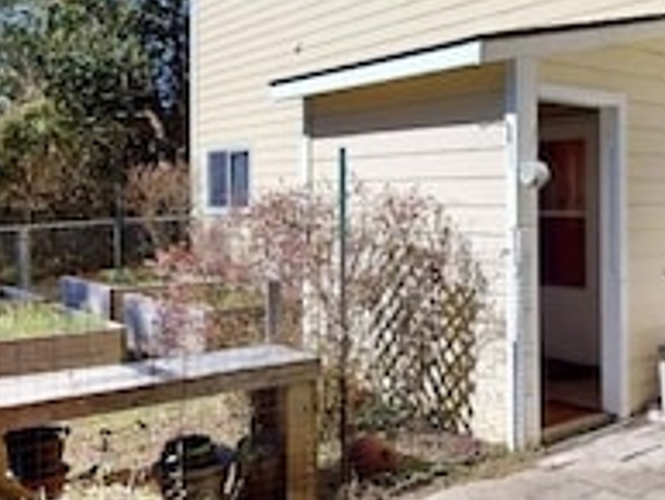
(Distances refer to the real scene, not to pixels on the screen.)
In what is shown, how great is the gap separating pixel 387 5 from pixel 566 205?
3.13 metres

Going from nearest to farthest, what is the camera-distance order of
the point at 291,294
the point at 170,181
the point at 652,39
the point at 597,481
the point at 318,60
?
the point at 597,481, the point at 652,39, the point at 291,294, the point at 318,60, the point at 170,181

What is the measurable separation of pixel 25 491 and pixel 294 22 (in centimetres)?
771

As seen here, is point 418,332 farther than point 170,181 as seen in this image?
No

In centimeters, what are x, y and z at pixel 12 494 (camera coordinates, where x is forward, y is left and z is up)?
(363, 117, -92)

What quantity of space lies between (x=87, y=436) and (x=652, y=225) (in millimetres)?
4013

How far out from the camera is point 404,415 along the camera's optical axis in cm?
591

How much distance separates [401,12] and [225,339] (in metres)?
3.84

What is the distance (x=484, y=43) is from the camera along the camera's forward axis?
4762mm

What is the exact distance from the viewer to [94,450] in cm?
564

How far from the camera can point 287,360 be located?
4315mm

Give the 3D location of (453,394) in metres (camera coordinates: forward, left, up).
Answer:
(5.73, -0.86, -0.96)

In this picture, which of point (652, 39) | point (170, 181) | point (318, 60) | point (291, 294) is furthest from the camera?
point (170, 181)

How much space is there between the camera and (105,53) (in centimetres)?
1589

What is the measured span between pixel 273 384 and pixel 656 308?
9.66 ft

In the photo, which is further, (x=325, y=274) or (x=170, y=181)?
(x=170, y=181)

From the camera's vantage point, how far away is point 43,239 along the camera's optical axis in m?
14.3

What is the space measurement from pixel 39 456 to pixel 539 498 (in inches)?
93.6

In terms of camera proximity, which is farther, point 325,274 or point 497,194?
point 325,274

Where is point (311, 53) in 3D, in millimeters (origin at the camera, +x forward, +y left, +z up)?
(10098, 157, 2353)

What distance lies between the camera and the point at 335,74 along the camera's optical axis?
6.25m

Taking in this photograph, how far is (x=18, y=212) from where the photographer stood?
15.4 metres

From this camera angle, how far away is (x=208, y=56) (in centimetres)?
1243
